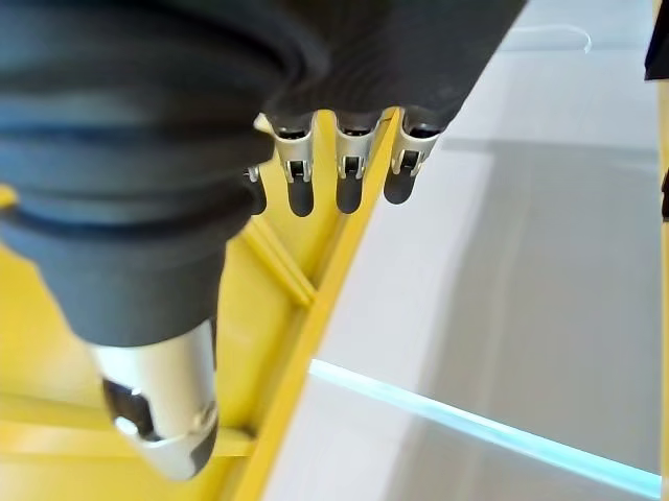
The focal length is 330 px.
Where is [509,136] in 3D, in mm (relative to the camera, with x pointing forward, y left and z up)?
(787, -453, 310)

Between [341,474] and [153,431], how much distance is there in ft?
1.90

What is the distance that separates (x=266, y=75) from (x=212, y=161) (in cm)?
1.9

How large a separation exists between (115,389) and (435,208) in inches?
30.39

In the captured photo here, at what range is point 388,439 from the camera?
56.4 cm

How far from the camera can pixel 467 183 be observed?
76.5 cm

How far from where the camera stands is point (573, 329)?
54.6 cm

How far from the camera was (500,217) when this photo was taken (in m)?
0.69

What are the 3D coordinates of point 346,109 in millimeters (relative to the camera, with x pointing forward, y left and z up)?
(80, -7, 38)

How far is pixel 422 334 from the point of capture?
2.071 feet

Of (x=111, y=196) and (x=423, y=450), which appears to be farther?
(x=423, y=450)

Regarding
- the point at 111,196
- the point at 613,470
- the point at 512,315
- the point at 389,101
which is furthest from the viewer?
the point at 512,315

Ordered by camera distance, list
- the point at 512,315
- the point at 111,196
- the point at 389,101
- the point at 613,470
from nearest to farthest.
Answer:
the point at 111,196 → the point at 389,101 → the point at 613,470 → the point at 512,315

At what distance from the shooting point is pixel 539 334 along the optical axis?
22.04 inches

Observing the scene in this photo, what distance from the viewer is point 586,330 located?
537 millimetres

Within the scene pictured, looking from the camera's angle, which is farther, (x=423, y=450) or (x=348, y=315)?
(x=348, y=315)

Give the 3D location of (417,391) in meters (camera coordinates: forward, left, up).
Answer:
(0.584, -0.175, -0.222)

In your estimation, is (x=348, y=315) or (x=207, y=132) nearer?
(x=207, y=132)

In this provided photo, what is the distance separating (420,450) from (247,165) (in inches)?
23.56

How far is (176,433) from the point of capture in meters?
0.09

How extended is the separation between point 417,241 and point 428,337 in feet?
0.73

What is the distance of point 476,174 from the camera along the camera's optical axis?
76.8 cm

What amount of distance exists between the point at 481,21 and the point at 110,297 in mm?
89
